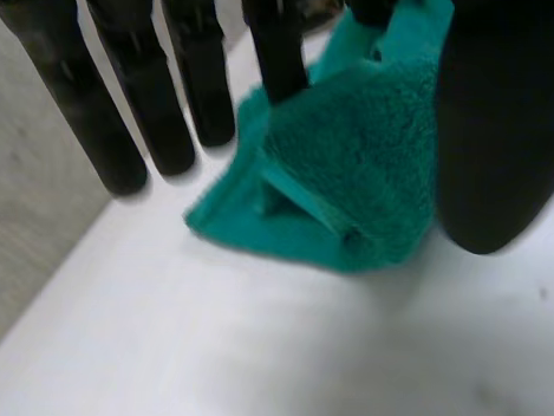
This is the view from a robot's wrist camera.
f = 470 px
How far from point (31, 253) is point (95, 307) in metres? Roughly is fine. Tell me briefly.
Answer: Around 0.25m, point to point.
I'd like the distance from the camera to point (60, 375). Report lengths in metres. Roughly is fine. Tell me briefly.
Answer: Roughly 0.44m.
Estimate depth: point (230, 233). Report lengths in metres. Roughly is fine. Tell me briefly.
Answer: Depth: 0.40m.
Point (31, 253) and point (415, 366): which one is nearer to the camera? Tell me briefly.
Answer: Point (415, 366), I think.
